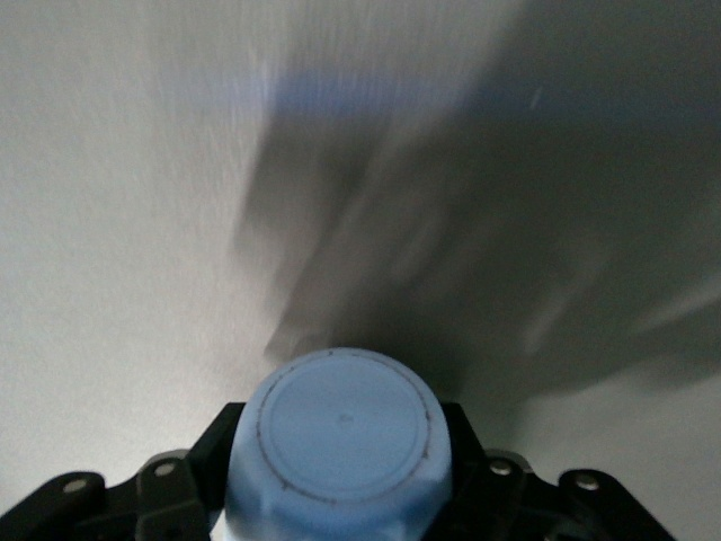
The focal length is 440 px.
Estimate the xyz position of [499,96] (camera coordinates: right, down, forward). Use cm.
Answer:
(2.7, -3.4, 8.5)

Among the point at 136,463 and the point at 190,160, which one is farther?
the point at 136,463

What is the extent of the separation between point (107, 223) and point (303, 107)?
0.236ft

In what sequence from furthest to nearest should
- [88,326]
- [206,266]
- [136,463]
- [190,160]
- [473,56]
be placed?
[136,463] > [88,326] > [206,266] > [190,160] > [473,56]

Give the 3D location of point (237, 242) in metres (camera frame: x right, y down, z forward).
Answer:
(-0.035, -0.008, 0.120)

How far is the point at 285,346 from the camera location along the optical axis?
5.82 inches

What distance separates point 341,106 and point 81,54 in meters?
0.058

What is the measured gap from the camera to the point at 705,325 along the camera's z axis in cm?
11.0

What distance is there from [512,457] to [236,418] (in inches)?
3.38

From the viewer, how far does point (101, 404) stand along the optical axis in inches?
8.19

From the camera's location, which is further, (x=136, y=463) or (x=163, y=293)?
(x=136, y=463)

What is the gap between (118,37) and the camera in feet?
0.294

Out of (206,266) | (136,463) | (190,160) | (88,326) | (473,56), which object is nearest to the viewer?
(473,56)

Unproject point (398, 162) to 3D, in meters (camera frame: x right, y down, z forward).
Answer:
(0.008, -0.025, 0.098)

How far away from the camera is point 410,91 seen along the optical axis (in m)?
0.088

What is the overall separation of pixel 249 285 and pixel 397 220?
51 millimetres

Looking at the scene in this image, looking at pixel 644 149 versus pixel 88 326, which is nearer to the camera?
pixel 644 149

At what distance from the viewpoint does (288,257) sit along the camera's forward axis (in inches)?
4.76

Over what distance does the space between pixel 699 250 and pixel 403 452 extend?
0.271ft

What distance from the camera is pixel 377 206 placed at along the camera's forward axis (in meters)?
0.106

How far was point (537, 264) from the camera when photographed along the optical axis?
10.8 centimetres

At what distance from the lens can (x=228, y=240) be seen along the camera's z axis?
0.120 metres

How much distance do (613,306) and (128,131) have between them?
0.128m
